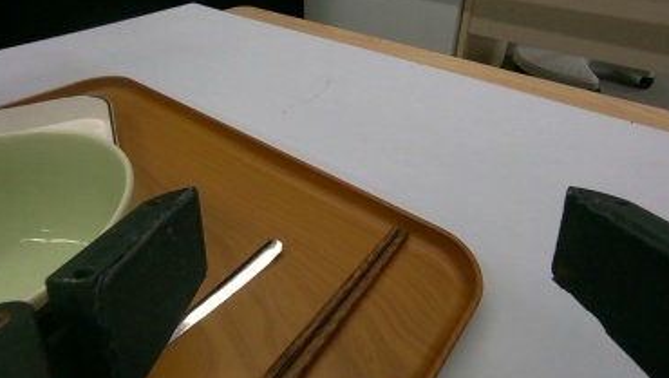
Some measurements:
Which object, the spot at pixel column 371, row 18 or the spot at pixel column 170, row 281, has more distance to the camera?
the spot at pixel column 371, row 18
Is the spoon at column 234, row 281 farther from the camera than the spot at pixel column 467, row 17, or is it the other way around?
the spot at pixel column 467, row 17
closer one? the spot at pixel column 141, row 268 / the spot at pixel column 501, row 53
the spot at pixel column 141, row 268
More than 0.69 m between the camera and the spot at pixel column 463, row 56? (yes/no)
yes
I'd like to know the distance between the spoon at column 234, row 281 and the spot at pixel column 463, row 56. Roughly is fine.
1.4 m
